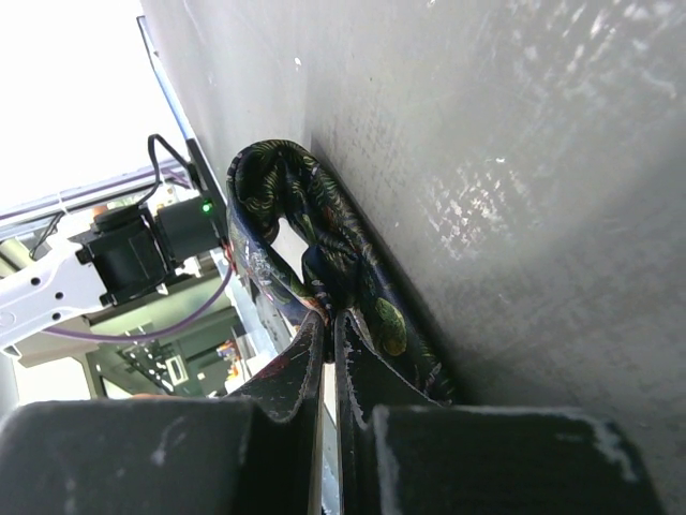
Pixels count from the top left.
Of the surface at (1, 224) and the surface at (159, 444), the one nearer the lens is the surface at (159, 444).
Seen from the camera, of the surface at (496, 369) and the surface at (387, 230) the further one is the surface at (387, 230).
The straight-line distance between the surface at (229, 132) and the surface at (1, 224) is 0.594 metres.
